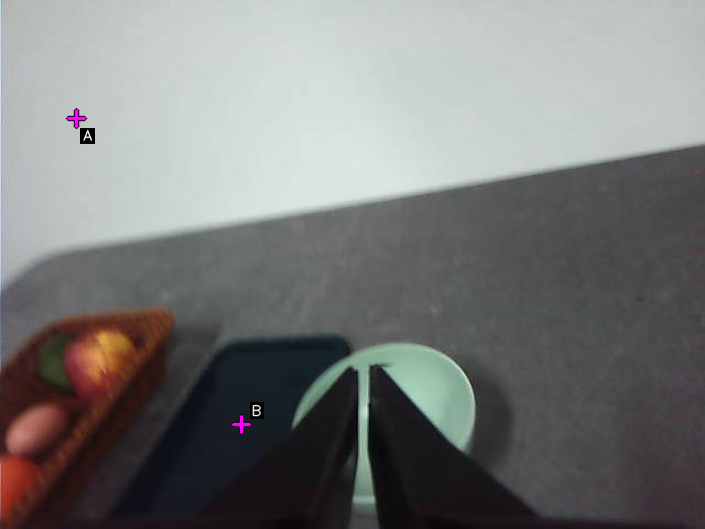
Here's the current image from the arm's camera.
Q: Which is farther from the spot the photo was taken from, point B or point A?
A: Point A
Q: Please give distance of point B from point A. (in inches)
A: ~24.6 in
